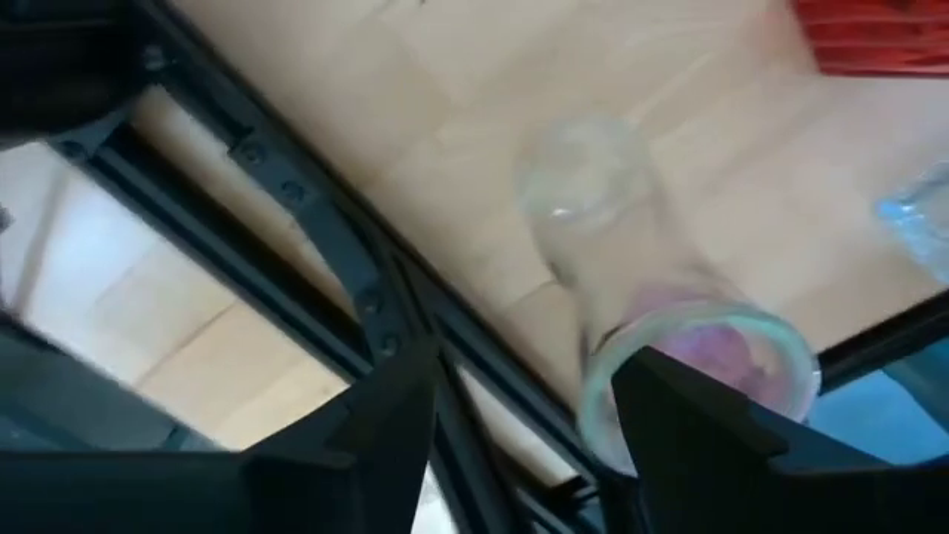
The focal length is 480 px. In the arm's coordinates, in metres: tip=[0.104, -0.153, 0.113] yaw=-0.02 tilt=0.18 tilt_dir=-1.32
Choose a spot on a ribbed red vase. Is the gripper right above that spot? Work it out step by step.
Ribbed red vase: at (878, 37)
Spot straight below the gripper: (488, 176)
Error right in the image ≈ 0.127 m
Error up in the image ≈ 0.060 m
Image right, in the arm's axes = (cos(yaw), sin(yaw)) = (cos(-0.02), sin(-0.02)) = (1.000, -0.020)
Image up, in the arm's axes = (-sin(yaw), cos(yaw)) = (0.020, 1.000)
Move = error right × image right + error up × image up = 0.127 × (1.000, -0.020) + 0.060 × (0.020, 1.000) = (0.128, 0.057) m
Target = tip + move = (0.104, -0.153) + (0.128, 0.057) = (0.232, -0.096) m
Length of the move = √(0.128² + 0.057²) = 0.140 m
Lined up (within 0.02 m)? 0.140 ≥ 0.02, so no
